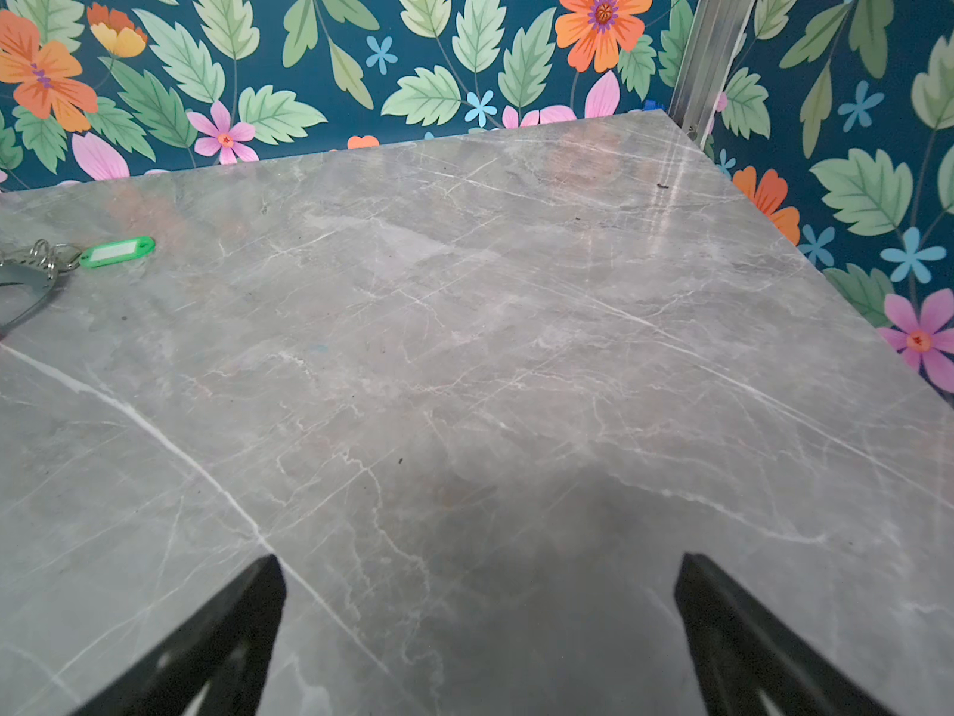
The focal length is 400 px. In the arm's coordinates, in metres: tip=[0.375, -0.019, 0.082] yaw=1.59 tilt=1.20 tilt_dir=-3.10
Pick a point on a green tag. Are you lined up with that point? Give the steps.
Green tag: pixel (115, 252)
Where the gripper would land if lowered vertically: (489, 630)
Gap right in the image: about -0.273 m
Gap up in the image: about 0.225 m
Image right, in the arm's axes = (cos(yaw), sin(yaw)) = (cos(1.59), sin(1.59)) = (-0.019, 1.000)
Image up, in the arm's axes = (-sin(yaw), cos(yaw)) = (-1.000, -0.019)
Move = gap right * image right + gap up * image up = -0.273 * (-0.019, 1.000) + 0.225 * (-1.000, -0.019) = (-0.220, -0.277) m
Goal = tip + move = (0.375, -0.019) + (-0.220, -0.277) = (0.155, -0.296) m
Distance to move = sqrt((-0.220)^2 + (-0.277)^2) = 0.354 m
Lined up (within 0.02 m)? 0.354 >= 0.02, so no
